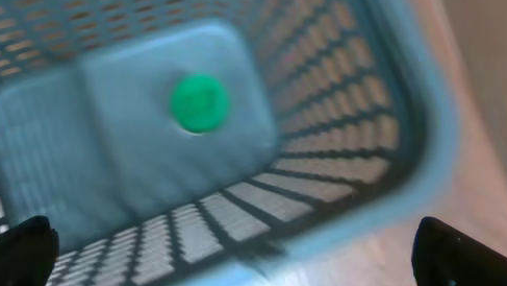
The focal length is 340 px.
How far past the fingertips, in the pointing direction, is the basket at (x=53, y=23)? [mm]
306 mm
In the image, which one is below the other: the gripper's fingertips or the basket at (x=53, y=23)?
The gripper's fingertips
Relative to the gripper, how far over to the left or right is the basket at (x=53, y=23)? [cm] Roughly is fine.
Left by 18 cm
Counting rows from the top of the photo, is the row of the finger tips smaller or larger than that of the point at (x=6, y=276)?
Smaller
